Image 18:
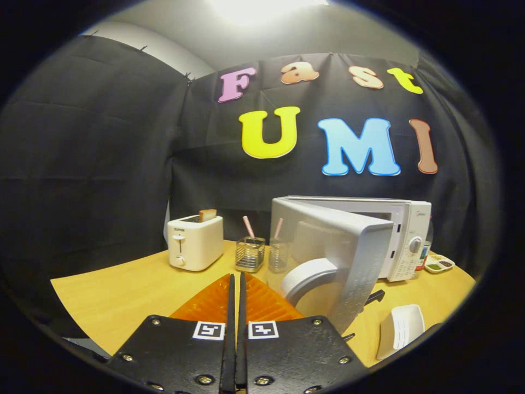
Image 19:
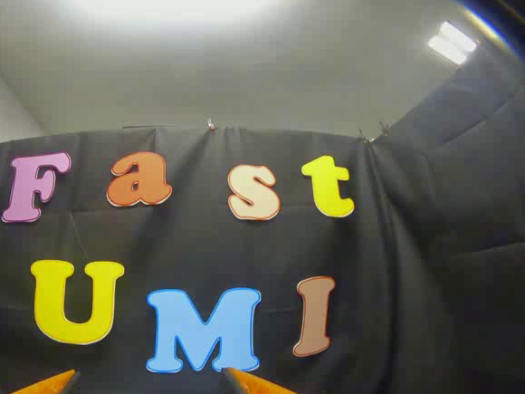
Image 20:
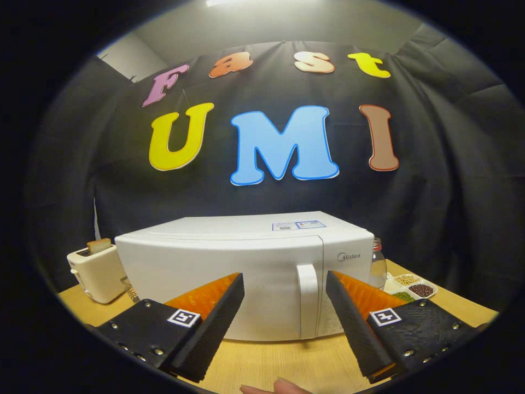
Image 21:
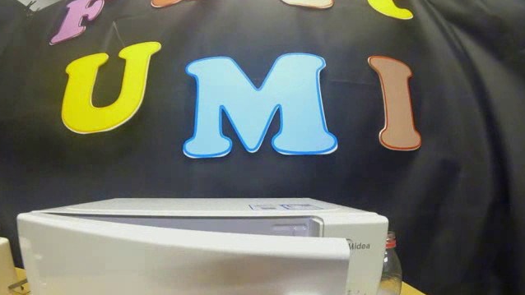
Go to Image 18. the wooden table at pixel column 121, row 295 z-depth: 262 mm
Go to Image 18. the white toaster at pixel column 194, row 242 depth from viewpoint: 453 mm
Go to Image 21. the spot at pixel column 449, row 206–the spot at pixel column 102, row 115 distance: 953 mm
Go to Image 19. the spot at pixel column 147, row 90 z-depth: 2126 mm
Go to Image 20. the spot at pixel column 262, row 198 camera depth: 555 mm
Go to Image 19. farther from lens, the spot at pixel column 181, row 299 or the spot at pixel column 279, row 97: the spot at pixel column 279, row 97
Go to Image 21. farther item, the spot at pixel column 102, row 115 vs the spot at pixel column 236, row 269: the spot at pixel column 102, row 115
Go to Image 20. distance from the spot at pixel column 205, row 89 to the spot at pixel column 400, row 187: 909 mm
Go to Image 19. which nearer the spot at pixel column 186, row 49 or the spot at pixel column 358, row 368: the spot at pixel column 358, row 368
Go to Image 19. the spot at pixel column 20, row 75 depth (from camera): 1567 mm
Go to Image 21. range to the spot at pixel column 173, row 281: 134 mm
